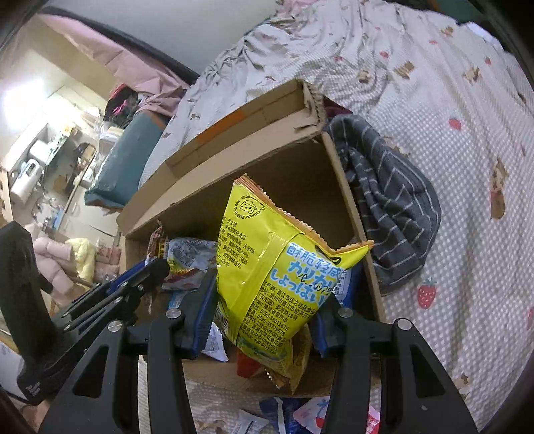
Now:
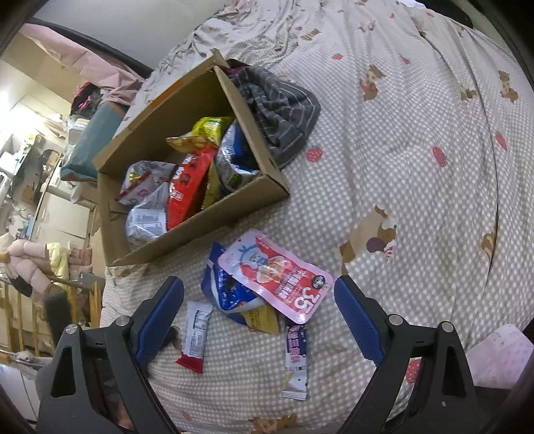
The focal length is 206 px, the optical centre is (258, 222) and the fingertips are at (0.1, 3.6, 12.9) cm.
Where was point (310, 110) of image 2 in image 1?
[434, 223]
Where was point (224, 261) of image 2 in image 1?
[300, 415]
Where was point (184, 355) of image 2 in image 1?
out of view
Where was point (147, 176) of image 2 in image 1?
[194, 273]
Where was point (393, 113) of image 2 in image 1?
[512, 246]
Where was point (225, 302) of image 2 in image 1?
out of view
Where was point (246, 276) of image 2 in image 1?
[319, 427]
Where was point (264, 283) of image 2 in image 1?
out of view
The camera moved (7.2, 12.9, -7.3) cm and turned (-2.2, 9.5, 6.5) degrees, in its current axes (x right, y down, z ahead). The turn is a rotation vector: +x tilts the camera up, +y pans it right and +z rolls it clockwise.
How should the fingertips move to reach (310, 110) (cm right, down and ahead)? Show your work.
In image 1: (434, 223)
Lens distortion: too large to triangulate
Estimated depth ≈ 24.3 cm
Right of the camera ≈ 7.0 cm
Down from the camera ≈ -15.2 cm
From the fingertips = (right, down, depth) − fingertips = (7.0, -15.2, 24.3) − (0.1, 3.6, 12.9) = (6.9, -18.8, 11.4) cm
Between the fingers? no
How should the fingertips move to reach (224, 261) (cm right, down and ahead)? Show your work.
In image 1: (300, 415)
Lens distortion: too large to triangulate
Estimated depth ≈ 21.1 cm
Right of the camera = (x − centre x) × depth / focal length = (224 − 258) × 21.1 / 206 = -3.5 cm
Down from the camera = (y − centre y) × depth / focal length = (261 − 222) × 21.1 / 206 = 4.0 cm
From the fingertips = (right, down, depth) − fingertips = (-3.5, 4.0, 21.1) − (0.1, 3.6, 12.9) = (-3.6, 0.4, 8.2) cm
Between the fingers? no
